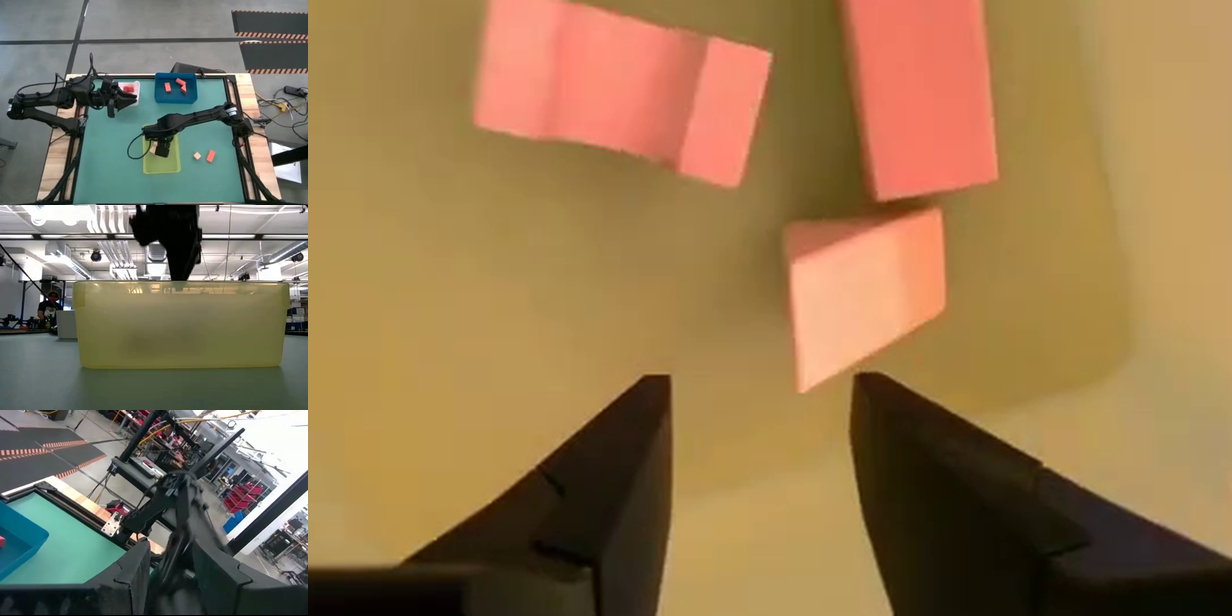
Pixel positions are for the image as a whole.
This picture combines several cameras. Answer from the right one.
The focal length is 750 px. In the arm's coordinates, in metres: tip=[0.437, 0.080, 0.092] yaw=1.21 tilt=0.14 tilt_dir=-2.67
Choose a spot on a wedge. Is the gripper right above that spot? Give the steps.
Wedge: pixel (865, 292)
Where the gripper would land: (786, 304)
Offset right in the image ≈ 0.018 m
Offset up in the image ≈ -0.001 m
Image right, in the arm's axes = (cos(yaw), sin(yaw)) = (cos(1.21), sin(1.21)) = (0.353, 0.936)
Image up, in the arm's axes = (-sin(yaw), cos(yaw)) = (-0.936, 0.353)
Move = offset right * image right + offset up * image up = 0.018 * (0.353, 0.936) + (-0.001) * (-0.936, 0.353) = (0.007, 0.016) m
Goal = tip + move = (0.437, 0.080) + (0.007, 0.016) = (0.444, 0.096) m
Length of the move = sqrt(0.007^2 + 0.016^2) = 0.017 m
Lined up (within 0.02 m)? 0.017 < 0.02, so yes
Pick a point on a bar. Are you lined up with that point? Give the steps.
Bar: pixel (918, 54)
Where the gripper would land: (786, 304)
Offset right in the image ≈ 0.028 m
Offset up in the image ≈ 0.053 m
Image right, in the arm's axes = (cos(yaw), sin(yaw)) = (cos(1.21), sin(1.21)) = (0.353, 0.936)
Image up, in the arm's axes = (-sin(yaw), cos(yaw)) = (-0.936, 0.353)
Move = offset right * image right + offset up * image up = 0.028 * (0.353, 0.936) + 0.053 * (-0.936, 0.353) = (-0.040, 0.045) m
Goal = tip + move = (0.437, 0.080) + (-0.040, 0.045) = (0.397, 0.125) m
Length of the move = sqrt((-0.040)^2 + 0.045^2) = 0.060 m
Lined up (within 0.02 m)? 0.060 >= 0.02, so no
